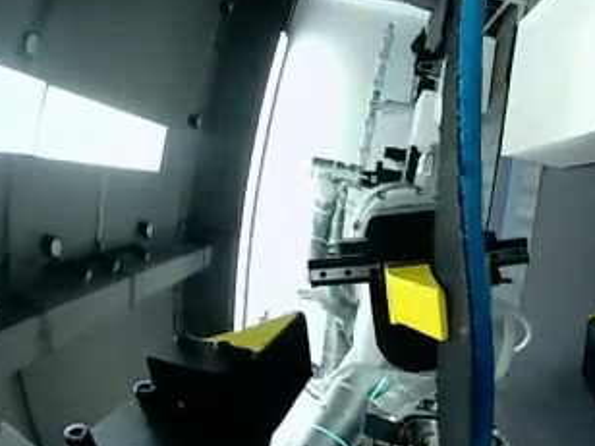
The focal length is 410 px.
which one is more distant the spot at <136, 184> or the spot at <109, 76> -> The spot at <136, 184>.
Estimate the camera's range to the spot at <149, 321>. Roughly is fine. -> About 4.5 m.
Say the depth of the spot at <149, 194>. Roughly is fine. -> About 4.2 m.
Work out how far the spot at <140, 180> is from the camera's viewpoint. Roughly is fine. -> About 4.0 m.
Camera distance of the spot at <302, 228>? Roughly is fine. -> About 5.0 m.
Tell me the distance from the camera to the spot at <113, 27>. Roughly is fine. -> About 2.8 m.
